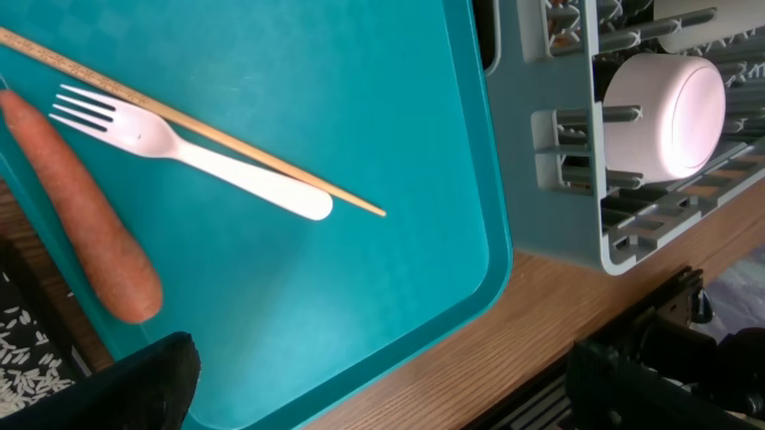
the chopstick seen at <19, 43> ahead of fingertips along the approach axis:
132 millimetres.
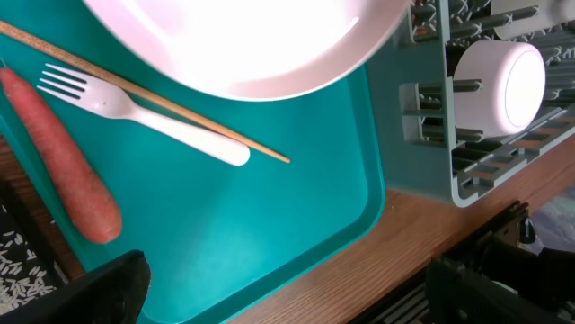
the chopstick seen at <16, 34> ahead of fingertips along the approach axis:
132 millimetres.
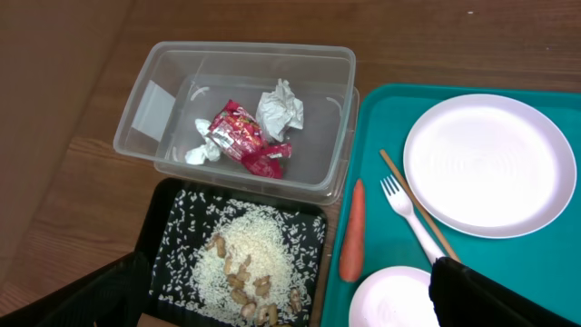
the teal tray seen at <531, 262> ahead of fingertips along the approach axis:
180 millimetres.
